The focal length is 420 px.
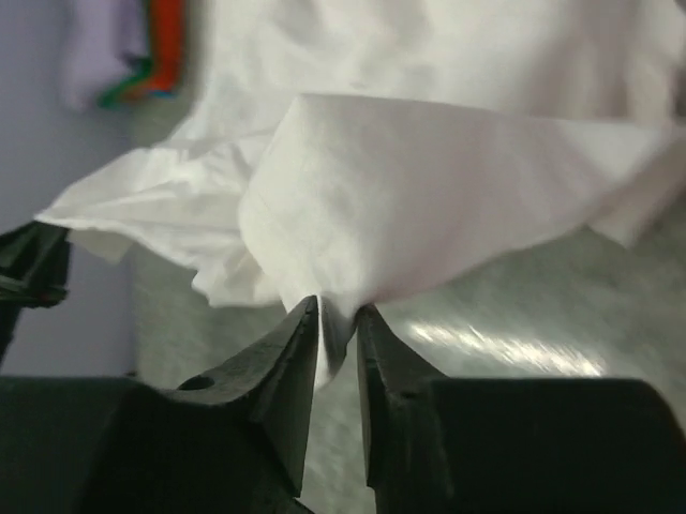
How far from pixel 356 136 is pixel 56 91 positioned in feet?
2.424

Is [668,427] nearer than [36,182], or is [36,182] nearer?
[668,427]

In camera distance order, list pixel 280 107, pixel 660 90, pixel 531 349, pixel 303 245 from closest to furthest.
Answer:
pixel 303 245, pixel 660 90, pixel 531 349, pixel 280 107

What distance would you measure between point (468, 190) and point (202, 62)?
51.0 centimetres

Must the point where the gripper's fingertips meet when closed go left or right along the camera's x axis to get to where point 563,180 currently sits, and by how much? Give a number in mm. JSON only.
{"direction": "right", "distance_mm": 98}

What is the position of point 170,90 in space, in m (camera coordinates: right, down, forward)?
(-0.262, -0.239, 0.607)

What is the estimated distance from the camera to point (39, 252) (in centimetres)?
39.3

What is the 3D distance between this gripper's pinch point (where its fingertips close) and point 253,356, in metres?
0.059

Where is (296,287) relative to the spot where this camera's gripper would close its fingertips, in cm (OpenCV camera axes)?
(-1.9, -0.4, 3.4)

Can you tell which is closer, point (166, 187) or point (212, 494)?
point (212, 494)

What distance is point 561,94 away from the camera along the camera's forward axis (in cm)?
23.9

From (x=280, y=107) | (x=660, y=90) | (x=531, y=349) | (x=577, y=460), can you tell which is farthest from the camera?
(x=280, y=107)

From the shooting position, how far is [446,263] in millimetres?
169

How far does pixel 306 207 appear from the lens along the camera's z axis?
6.98 inches

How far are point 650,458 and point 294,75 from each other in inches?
17.11

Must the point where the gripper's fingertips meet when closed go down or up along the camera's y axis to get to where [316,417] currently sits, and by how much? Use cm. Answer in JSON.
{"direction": "down", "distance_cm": 14.0}

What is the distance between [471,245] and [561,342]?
12.1cm

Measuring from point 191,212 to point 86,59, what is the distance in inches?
18.15

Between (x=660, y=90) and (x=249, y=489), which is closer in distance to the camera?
(x=249, y=489)

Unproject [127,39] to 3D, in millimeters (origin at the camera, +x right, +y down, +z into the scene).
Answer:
(-281, -271, 522)

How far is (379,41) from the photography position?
1.099 feet

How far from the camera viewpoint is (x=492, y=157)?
17.9 cm

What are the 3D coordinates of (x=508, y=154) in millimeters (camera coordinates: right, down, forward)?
(68, -43, 181)

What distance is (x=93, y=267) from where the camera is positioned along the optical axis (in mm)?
730

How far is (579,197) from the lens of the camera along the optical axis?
0.184 metres

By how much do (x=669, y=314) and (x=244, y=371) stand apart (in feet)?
0.733

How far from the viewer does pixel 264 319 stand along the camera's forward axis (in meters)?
0.470
